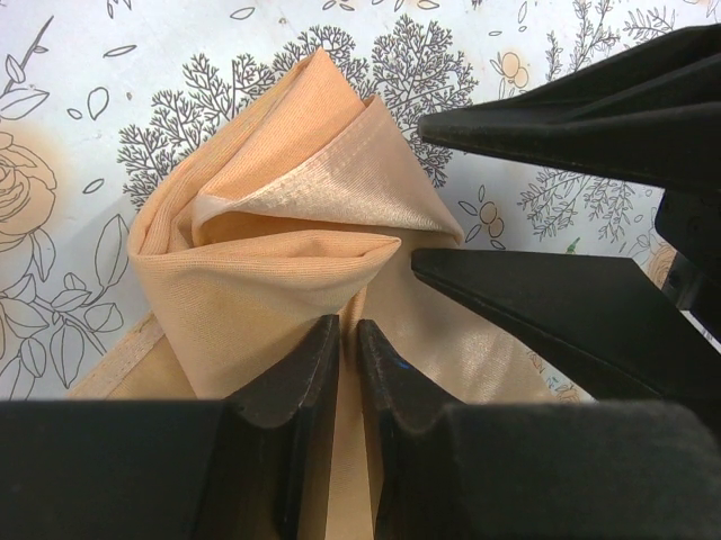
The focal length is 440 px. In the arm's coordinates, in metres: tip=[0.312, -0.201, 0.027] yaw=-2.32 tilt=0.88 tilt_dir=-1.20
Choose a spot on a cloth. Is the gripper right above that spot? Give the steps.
Cloth: at (291, 222)
Going straight down, the gripper lands at: (347, 327)
Gap right in the picture ≈ -0.025 m
Gap up in the picture ≈ 0.036 m
Picture right, in the arm's axes = (cos(yaw), sin(yaw)) = (cos(-2.32), sin(-2.32)) = (-0.681, -0.732)
Picture up, in the arm's axes = (-sin(yaw), cos(yaw)) = (0.732, -0.681)
Move = gap right * picture right + gap up * picture up = -0.025 * (-0.681, -0.732) + 0.036 * (0.732, -0.681) = (0.043, -0.006) m
Target = tip + move = (0.312, -0.201) + (0.043, -0.006) = (0.355, -0.207) m
Distance to move = sqrt(0.043^2 + (-0.006)^2) = 0.043 m
Lined up (within 0.02 m)? 0.043 >= 0.02, so no
